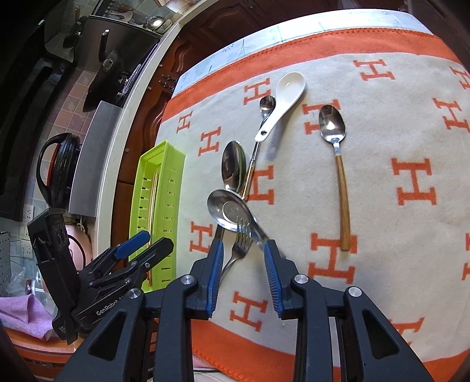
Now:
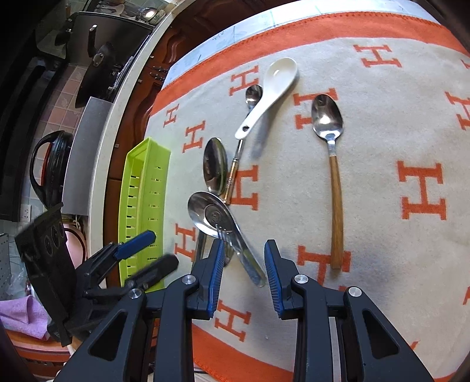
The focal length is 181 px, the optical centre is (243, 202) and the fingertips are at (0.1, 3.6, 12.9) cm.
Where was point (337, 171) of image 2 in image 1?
[342, 168]
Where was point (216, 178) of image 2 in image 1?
[234, 177]
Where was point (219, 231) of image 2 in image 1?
[239, 225]
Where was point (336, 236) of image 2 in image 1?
[344, 222]
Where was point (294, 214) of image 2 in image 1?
[307, 206]
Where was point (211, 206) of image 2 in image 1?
[230, 202]
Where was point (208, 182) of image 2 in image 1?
[226, 181]
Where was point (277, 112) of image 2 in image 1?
[289, 119]
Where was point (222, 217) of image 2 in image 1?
[240, 212]
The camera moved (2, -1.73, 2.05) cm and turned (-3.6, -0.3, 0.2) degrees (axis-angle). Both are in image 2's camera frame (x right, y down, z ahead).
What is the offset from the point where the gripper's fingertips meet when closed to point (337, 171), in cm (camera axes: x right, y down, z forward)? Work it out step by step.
Same point in image 1: (342, 168)
Lens distortion: too large to triangulate
Depth by eye ≈ 12.1 cm
Right of the camera ≈ 7.1 cm
Down from the camera ≈ -2.3 cm
Offset = (right, down, depth) - fingertips = (7.1, -2.3, 12.1) - (0.1, 3.6, 12.9) = (7.0, -5.9, -0.8) cm
Would closing now pinch that exact spot? no
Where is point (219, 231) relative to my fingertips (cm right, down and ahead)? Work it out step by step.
Same point in image 1: (239, 225)
Lens distortion: small
With the camera's turn undone = (239, 225) rotated by (3.6, 0.3, -0.2) degrees = (240, 214)
Disparity in x = 240 - 219 = 21 px
Pixels from centre = 240 - 243 = -3 px
Depth = (focal length × move right - pixels from centre × move ahead) / disparity = (181 × 2 - (-3) × 2.05) / 21 = (362 - (-6.15)) / 21 = 368.15 / 21 = 17.5 cm
Right of the camera = (x - centre x) × depth / focal length = (219 - 243) × 17.5 / 181 = -2.3 cm
Down from the camera = (y - centre y) × depth / focal length = (231 - 202) × 17.5 / 181 = 2.8 cm
Offset = (right, down, depth) - fingertips = (-2.3, 2.8, 17.5) - (0.1, 3.6, 12.9) = (-2.4, -0.8, 4.6) cm
Would closing now pinch that exact spot? no
